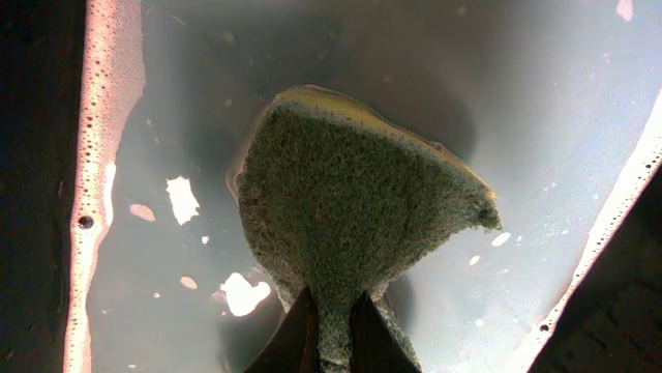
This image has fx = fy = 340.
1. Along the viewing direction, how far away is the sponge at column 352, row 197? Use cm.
Depth: 8.2cm.
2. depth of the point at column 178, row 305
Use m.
The point at column 178, row 305 sits about 0.111m away.
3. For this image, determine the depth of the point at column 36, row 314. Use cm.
It's 10.4cm away.
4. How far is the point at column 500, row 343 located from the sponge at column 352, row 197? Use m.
Best guess: 0.109m.
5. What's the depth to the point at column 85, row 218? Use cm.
Roughly 9.7cm.
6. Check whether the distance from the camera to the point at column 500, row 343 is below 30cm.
Yes
